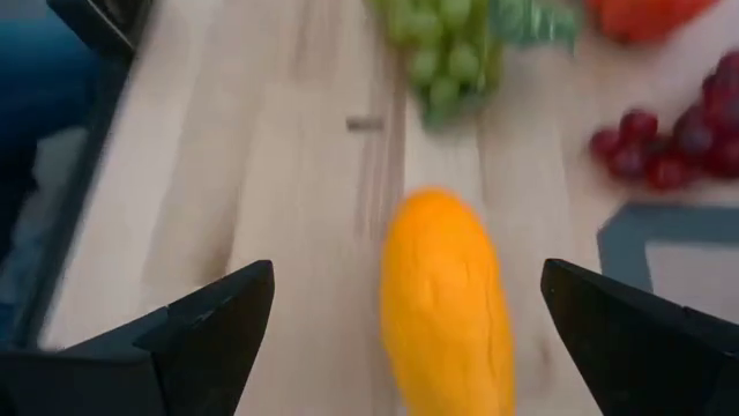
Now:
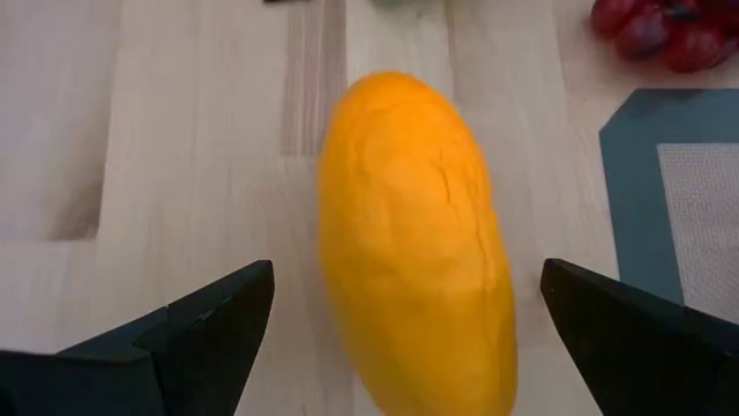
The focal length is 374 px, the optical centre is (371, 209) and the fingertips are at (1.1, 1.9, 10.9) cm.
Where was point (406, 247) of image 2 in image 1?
[440, 310]
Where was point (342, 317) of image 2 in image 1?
[394, 354]
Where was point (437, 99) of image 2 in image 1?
[465, 214]
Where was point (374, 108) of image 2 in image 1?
[422, 217]
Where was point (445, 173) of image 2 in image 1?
[467, 265]
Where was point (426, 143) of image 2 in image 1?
[456, 244]
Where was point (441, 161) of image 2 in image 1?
[466, 256]
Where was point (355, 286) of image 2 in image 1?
[404, 335]
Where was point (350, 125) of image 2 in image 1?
[407, 227]
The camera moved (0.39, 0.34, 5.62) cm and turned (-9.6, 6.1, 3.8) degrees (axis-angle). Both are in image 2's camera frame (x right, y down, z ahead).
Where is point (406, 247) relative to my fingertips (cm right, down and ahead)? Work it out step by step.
Match in image 1: (440, 310)
Lens distortion: small
With the camera's turn undone = (440, 310) rotated by (9.6, -6.1, -3.8) degrees = (402, 241)
Parallax in y = 241 - 247 = -6 px, too small to triangulate
Estimated depth ≈ 8.6 cm
Right of the camera = (x - centre x) × depth / focal length = (406 - 371) × 8.6 / 374 = 0.8 cm
Down from the camera = (y - centre y) × depth / focal length = (247 - 209) × 8.6 / 374 = 0.9 cm
Offset = (right, down, depth) - fingertips = (0.8, 0.9, 8.6) - (1.1, 1.9, 10.9) = (-0.3, -1.0, -2.3) cm
Between the fingers? maybe
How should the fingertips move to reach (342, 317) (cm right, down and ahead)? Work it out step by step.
Match in image 1: (394, 354)
Lens distortion: small
With the camera's turn undone = (394, 354) rotated by (9.6, -6.1, -3.8) degrees = (361, 285)
Parallax in y = 285 - 317 = -32 px
Pixels from centre = 285 - 209 = 76 px
Depth = (focal length × move down - pixels from centre × move ahead) / parallax = (374 × 0.34 - 76 × 5.62) / (-32) = (127.16 - 427.12) / (-32) = -299.96 / (-32) = 9.4 cm
Right of the camera = (x - centre x) × depth / focal length = (342 - 371) × 9.4 / 374 = -0.7 cm
Down from the camera = (y - centre y) × depth / focal length = (317 - 209) × 9.4 / 374 = 2.7 cm
Offset = (right, down, depth) - fingertips = (-0.7, 2.7, 9.4) - (1.1, 1.9, 10.9) = (-1.8, 0.8, -1.5) cm
Between the fingers? yes
